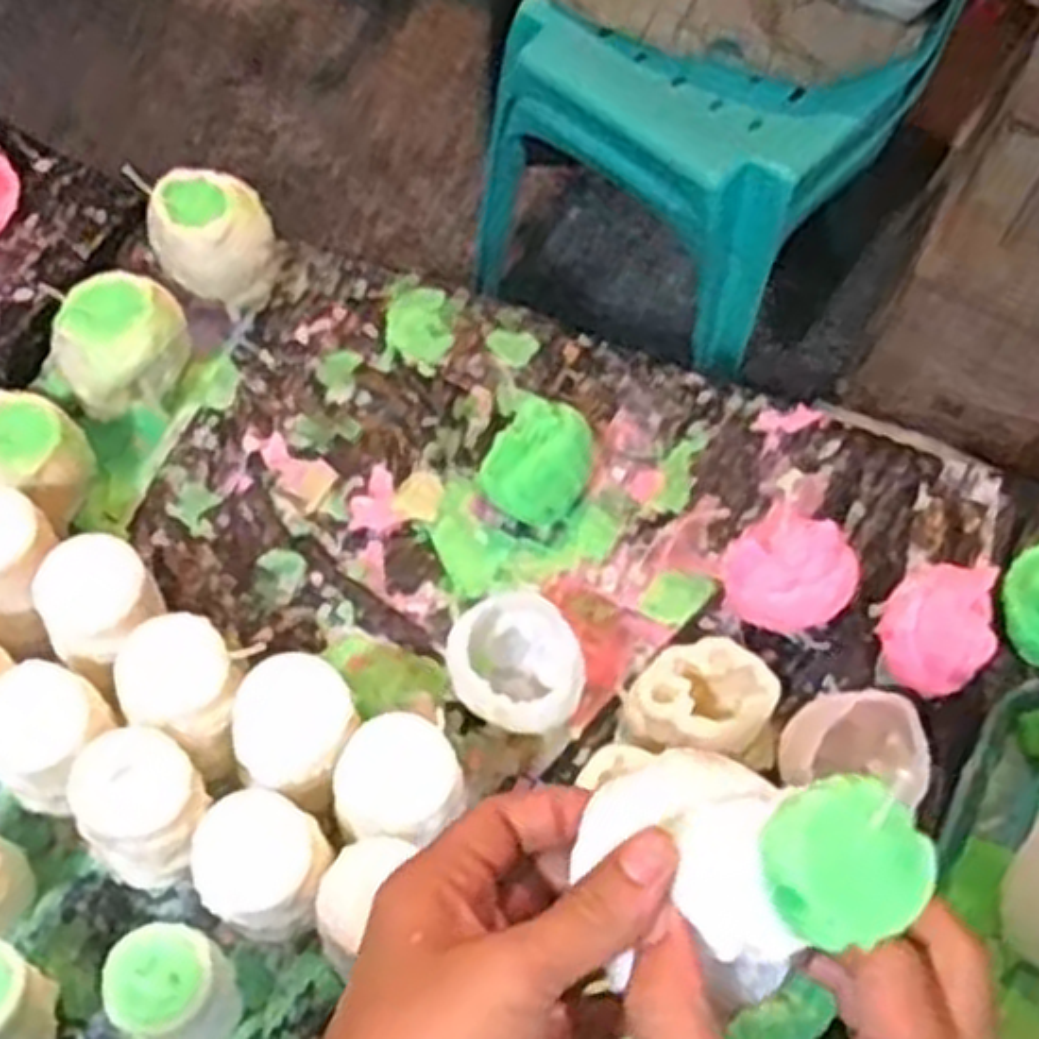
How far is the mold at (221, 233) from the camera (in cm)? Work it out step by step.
Edge pixels: (231, 174), (231, 315)
Physical size ≈ 9.0 cm
Size in pixels = 315 - 174 = 141 px
Focal length ≈ 1360 px
Depth = focal length * physical size / size in pixels = 1360 * 9.0 / 141 = 86.8 cm
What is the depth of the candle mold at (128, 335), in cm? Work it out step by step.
Edge pixels: (117, 270), (117, 416)
Physical size ≈ 8.9 cm
Size in pixels = 416 - 270 = 146 px
Depth = focal length * physical size / size in pixels = 1360 * 8.9 / 146 = 82.9 cm
